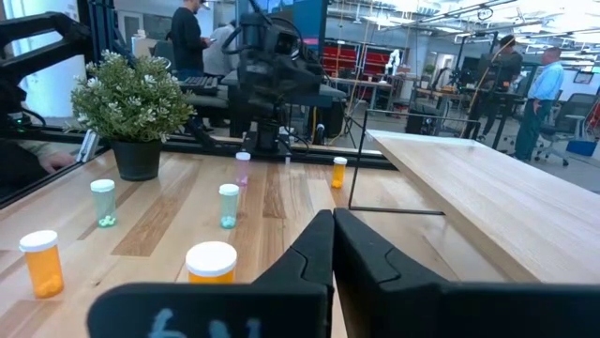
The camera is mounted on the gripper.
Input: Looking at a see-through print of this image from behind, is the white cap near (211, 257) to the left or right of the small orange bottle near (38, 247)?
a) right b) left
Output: b
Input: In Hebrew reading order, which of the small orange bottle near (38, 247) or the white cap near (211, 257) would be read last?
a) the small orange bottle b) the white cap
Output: a
